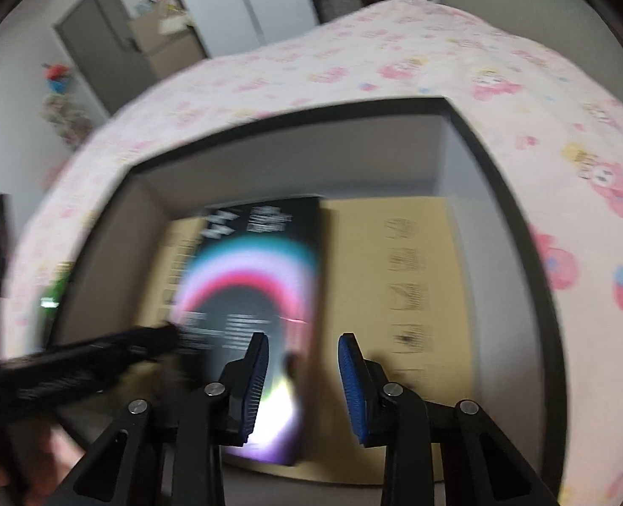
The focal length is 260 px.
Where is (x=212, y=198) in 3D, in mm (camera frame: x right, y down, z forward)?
(-97, -55, 241)

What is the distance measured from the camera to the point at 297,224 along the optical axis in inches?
7.41

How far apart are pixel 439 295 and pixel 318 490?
0.149 meters

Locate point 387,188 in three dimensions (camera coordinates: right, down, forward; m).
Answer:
(0.066, -0.056, 0.216)

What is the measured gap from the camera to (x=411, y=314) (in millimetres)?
155

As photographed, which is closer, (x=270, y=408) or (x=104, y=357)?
(x=104, y=357)

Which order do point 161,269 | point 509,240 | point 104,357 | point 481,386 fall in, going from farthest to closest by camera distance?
point 161,269, point 481,386, point 509,240, point 104,357

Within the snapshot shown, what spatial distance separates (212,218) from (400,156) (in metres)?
0.164

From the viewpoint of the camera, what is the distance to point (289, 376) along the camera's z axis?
0.135 meters

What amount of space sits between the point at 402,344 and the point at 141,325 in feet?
0.713

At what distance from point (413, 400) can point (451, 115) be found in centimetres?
17.5

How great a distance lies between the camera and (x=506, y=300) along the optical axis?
100mm

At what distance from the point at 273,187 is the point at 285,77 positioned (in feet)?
1.443

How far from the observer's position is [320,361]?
15.1 cm

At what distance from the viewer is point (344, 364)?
9.9cm

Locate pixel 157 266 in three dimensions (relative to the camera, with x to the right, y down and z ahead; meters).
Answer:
(-0.153, 0.011, 0.228)

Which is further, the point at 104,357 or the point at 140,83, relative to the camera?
the point at 140,83

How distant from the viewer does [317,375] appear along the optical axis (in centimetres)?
14.6

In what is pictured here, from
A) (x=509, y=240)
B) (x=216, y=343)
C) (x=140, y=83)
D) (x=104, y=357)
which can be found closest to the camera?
(x=104, y=357)

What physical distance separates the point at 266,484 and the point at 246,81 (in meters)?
0.740

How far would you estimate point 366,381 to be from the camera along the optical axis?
7.9 centimetres

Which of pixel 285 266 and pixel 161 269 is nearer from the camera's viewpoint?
pixel 285 266

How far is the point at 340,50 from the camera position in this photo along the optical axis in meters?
0.538
